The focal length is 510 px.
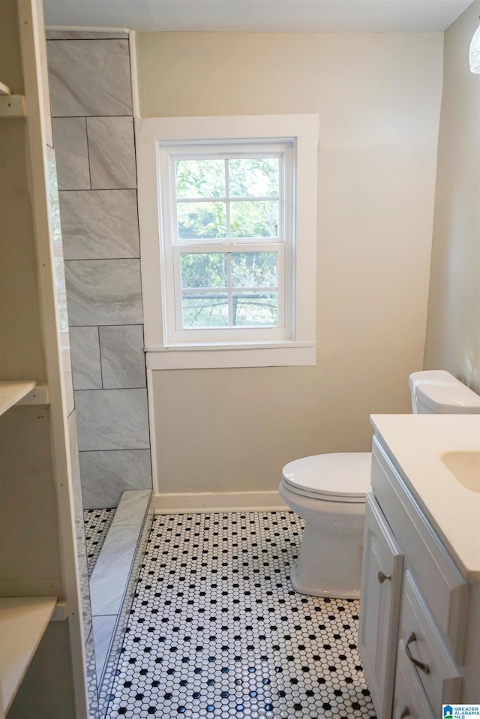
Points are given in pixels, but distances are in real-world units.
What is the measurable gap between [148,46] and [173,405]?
164 cm

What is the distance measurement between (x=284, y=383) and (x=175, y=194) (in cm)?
106

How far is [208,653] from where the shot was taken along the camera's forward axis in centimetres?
179

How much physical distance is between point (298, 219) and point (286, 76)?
619 millimetres

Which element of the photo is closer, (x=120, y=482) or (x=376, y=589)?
(x=376, y=589)

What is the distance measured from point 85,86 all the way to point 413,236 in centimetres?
164

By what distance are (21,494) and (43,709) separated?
0.58 metres

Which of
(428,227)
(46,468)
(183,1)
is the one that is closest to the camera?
(46,468)

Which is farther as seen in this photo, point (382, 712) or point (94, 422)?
point (94, 422)

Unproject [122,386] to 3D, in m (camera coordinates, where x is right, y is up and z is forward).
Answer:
(-0.58, -0.13, 2.55)

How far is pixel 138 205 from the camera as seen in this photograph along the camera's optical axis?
2373 mm

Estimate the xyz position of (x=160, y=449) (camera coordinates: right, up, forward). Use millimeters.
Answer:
(-409, -459, 2635)

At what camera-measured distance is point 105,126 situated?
90.7 inches

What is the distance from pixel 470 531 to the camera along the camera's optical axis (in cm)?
91

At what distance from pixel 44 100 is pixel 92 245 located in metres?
1.30

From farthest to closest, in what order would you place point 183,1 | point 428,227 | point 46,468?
point 428,227 → point 183,1 → point 46,468

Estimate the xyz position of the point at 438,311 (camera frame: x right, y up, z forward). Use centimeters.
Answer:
(92, 22, 238)

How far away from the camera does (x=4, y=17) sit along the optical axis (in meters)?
1.05

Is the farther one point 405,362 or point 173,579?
point 405,362

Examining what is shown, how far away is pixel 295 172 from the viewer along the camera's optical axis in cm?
238

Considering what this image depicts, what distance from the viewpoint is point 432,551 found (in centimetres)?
97

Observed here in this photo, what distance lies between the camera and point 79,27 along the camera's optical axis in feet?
7.22

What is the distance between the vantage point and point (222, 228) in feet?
8.27
